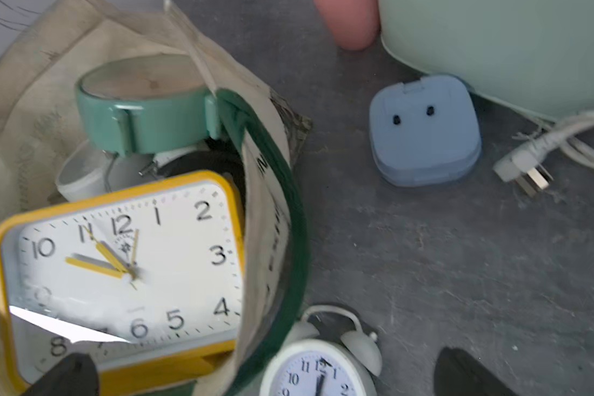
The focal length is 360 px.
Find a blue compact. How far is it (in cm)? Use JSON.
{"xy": [425, 137], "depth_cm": 32.3}
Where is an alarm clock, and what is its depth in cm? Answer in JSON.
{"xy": [126, 263], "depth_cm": 22.1}
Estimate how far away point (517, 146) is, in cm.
32.5
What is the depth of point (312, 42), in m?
0.478
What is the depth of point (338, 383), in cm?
27.9
